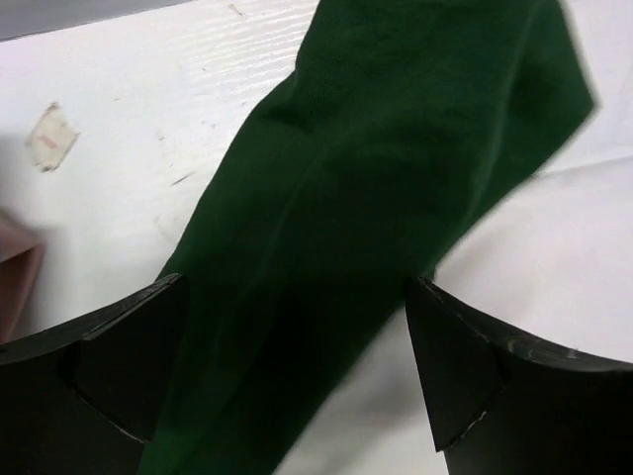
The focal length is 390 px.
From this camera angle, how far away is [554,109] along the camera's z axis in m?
0.17

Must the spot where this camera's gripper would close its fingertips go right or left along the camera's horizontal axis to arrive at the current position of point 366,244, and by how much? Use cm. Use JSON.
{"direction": "right", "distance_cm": 2.9}

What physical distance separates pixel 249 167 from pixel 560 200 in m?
0.14

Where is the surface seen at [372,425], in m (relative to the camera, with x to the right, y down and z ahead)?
(0.032, 0.092, 0.193)

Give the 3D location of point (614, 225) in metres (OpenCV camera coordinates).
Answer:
(0.141, -0.007, 0.177)

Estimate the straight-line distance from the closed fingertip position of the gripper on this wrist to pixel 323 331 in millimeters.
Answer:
35

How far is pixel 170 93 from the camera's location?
184mm

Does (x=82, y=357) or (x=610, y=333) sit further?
(x=610, y=333)

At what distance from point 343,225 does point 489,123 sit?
0.07 m

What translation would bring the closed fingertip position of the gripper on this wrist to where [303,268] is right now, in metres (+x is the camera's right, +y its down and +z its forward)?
(0.003, -0.005, 0.019)

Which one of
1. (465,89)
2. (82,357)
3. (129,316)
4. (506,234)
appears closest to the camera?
(82,357)

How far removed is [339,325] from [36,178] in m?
0.17

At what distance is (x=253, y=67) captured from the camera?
181mm

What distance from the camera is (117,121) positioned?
186 mm

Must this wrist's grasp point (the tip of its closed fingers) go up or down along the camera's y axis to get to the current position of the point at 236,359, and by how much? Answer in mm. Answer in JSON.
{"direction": "down", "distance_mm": 37}

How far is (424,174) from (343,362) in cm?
9.1

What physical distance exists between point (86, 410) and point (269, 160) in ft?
0.39

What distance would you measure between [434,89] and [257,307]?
0.390ft

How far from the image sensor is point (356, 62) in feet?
0.54

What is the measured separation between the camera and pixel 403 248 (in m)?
0.16

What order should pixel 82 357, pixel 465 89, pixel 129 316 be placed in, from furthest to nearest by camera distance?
pixel 465 89 > pixel 129 316 > pixel 82 357

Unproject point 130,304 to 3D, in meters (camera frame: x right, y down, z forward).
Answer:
(-0.051, 0.018, 0.110)

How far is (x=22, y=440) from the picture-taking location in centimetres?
6.8

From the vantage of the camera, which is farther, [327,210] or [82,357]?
[327,210]

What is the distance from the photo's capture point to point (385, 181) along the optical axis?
0.525ft

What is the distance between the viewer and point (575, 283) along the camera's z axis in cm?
18.1

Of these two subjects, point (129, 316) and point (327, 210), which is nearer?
point (129, 316)
